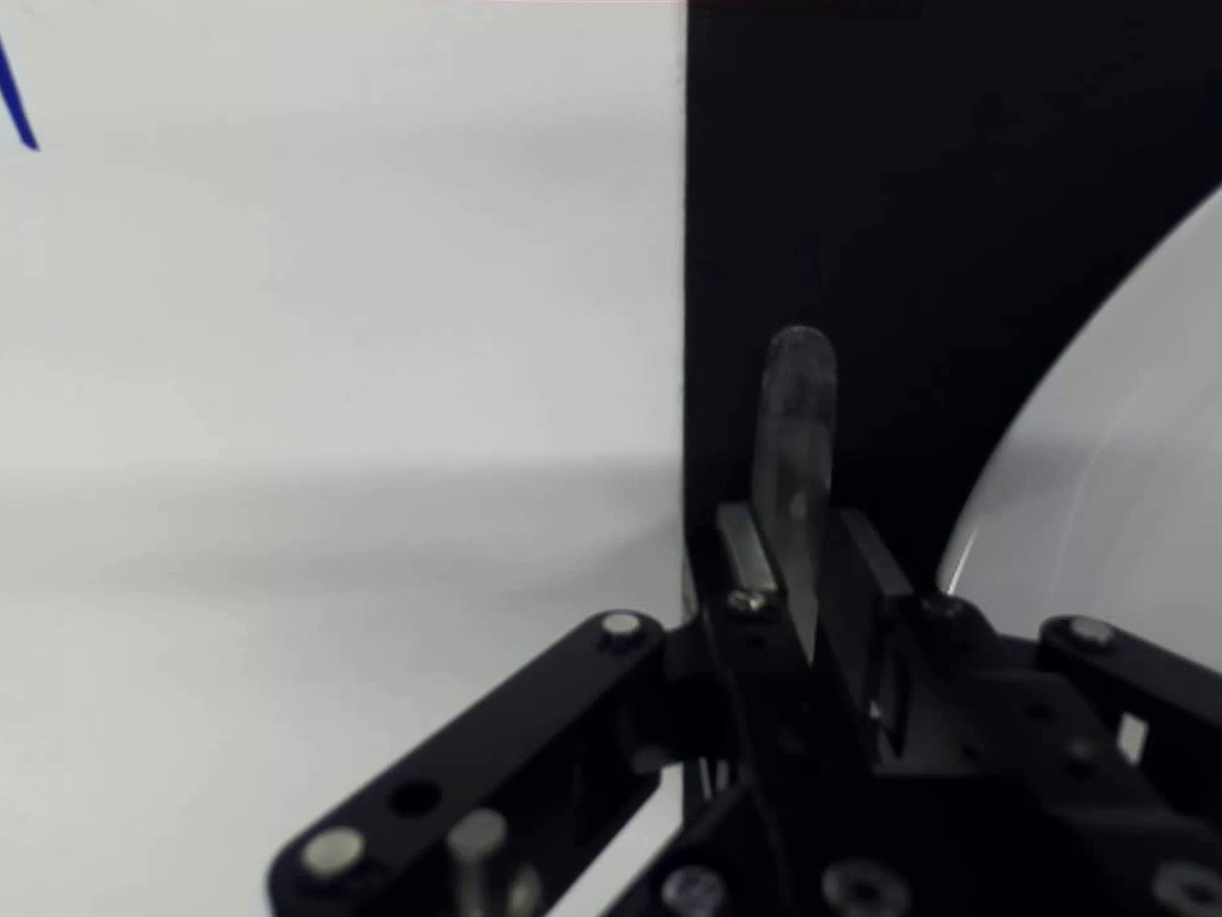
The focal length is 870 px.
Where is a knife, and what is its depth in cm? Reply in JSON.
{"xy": [798, 413], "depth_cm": 15.6}
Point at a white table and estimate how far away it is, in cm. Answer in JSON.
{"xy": [266, 319], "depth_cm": 15.0}
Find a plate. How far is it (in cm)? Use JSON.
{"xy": [1195, 293], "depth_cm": 13.9}
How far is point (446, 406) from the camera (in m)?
0.158
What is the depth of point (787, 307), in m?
0.149
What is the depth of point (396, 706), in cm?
18.9
